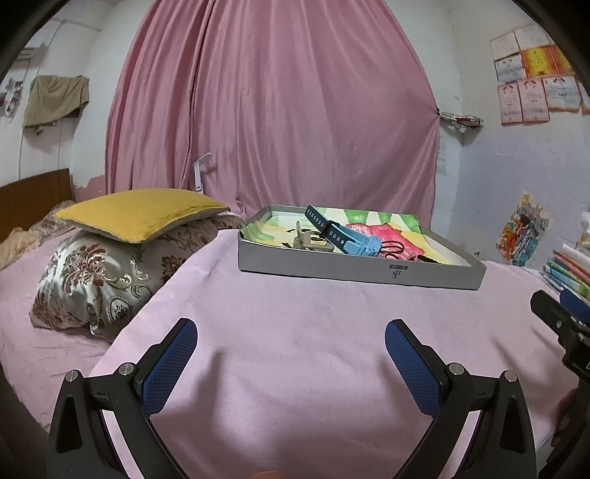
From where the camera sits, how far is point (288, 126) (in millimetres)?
1189

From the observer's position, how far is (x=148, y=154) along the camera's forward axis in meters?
1.283

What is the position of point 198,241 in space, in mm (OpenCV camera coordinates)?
(-295, -48, 679)

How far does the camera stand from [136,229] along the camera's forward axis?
39.7cm

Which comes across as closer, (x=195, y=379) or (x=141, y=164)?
(x=195, y=379)

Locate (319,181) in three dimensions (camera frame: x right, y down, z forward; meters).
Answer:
(0.170, -0.450, 1.302)

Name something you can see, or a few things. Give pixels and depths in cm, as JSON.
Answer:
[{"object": "light blue watch", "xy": [354, 240], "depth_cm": 25.0}, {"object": "patterned pillow", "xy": [100, 280], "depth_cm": 35.0}, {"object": "shallow grey box", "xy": [361, 271], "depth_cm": 24.2}, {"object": "pink curtain", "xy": [273, 111], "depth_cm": 115.9}, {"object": "yellow pillow", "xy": [140, 212], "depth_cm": 45.5}]

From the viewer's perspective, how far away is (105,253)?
401mm

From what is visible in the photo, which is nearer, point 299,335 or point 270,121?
point 299,335

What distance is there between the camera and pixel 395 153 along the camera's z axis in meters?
1.183

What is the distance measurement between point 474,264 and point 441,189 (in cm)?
134.0

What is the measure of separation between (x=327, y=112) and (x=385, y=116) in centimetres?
36.0

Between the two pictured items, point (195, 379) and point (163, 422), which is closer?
point (163, 422)

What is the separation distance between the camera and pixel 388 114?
108.5cm

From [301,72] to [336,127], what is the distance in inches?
16.57

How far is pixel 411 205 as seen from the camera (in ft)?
4.266

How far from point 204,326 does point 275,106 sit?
54.14 inches

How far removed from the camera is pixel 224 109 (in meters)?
1.181
